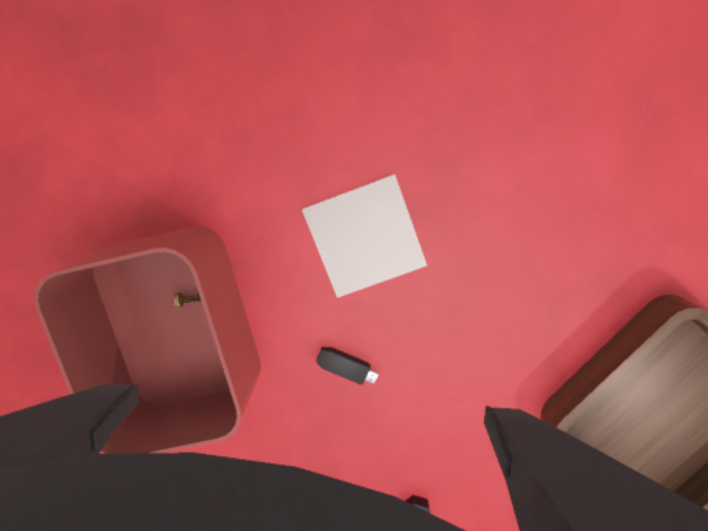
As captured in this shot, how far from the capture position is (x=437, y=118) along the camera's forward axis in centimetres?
31.4

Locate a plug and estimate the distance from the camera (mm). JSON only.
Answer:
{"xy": [346, 365], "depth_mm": 345}

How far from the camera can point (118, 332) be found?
1.138 feet

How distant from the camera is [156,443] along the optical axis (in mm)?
310

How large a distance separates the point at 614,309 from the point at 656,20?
17.1 centimetres

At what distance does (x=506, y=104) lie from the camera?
1.023 ft

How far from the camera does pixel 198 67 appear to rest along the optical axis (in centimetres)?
30.9

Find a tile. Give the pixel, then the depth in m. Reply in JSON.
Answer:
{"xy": [365, 235], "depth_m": 0.330}

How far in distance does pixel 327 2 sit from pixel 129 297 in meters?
0.215

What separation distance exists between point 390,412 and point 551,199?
0.173m

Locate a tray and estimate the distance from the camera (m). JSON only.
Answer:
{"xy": [646, 400], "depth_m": 0.354}

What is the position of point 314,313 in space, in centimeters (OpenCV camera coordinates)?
(-2.5, 3.1, 34.5)

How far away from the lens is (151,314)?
344mm

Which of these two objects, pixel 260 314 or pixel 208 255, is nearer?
pixel 208 255

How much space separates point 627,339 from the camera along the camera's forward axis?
13.14 inches

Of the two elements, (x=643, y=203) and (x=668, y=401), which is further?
(x=668, y=401)

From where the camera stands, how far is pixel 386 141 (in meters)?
0.318

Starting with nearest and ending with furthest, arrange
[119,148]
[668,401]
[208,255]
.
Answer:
[208,255]
[119,148]
[668,401]

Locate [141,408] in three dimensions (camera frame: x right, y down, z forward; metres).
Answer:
(-0.139, 0.094, 0.351)

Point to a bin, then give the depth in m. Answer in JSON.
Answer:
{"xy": [156, 336], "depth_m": 0.347}

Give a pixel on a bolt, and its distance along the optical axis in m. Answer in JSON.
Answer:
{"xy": [183, 299], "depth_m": 0.334}

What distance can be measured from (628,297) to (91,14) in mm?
363
